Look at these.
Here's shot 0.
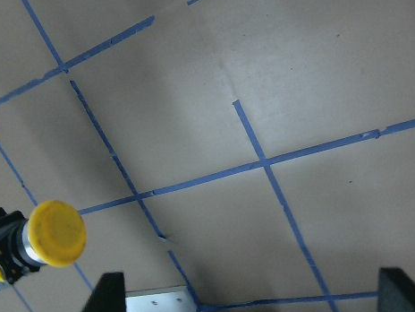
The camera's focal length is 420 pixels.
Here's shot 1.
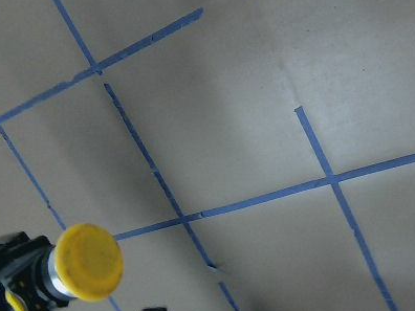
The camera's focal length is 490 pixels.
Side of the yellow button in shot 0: left.
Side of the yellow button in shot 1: left.
